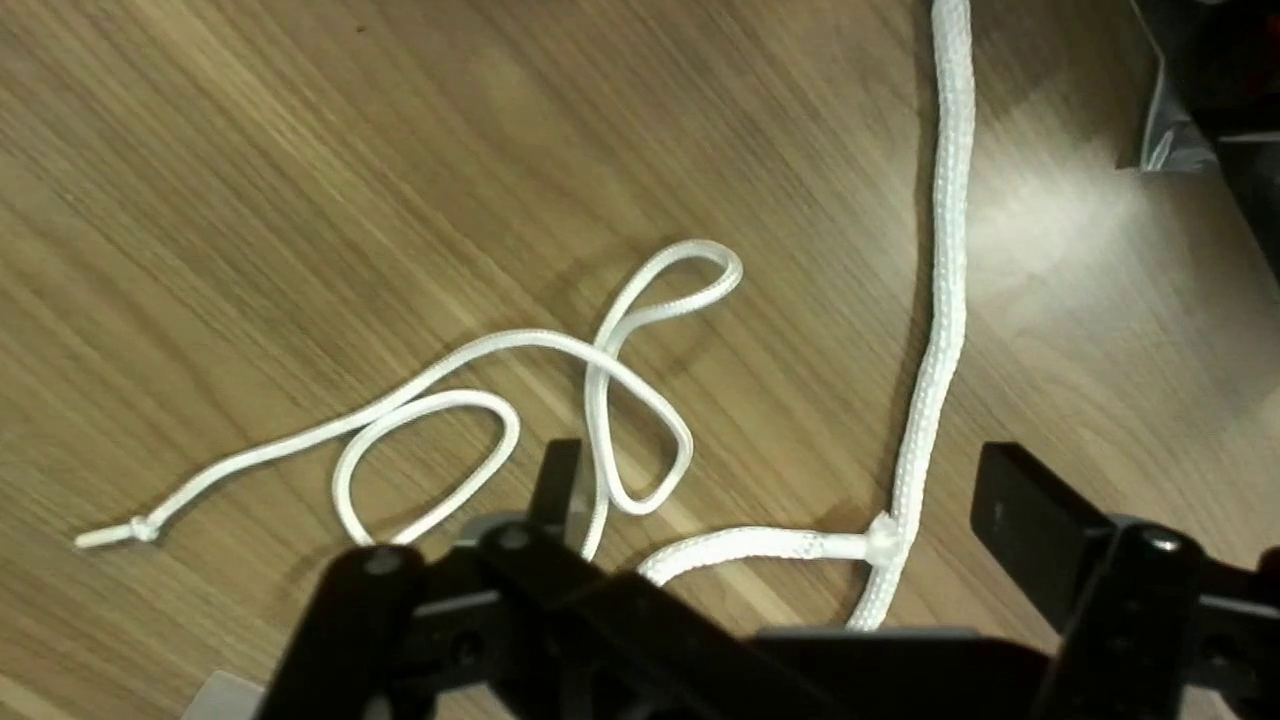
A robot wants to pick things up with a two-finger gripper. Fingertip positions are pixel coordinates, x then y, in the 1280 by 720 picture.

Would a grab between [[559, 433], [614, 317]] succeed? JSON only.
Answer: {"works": true}

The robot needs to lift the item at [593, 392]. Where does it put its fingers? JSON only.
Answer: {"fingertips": [[548, 452], [682, 343]]}

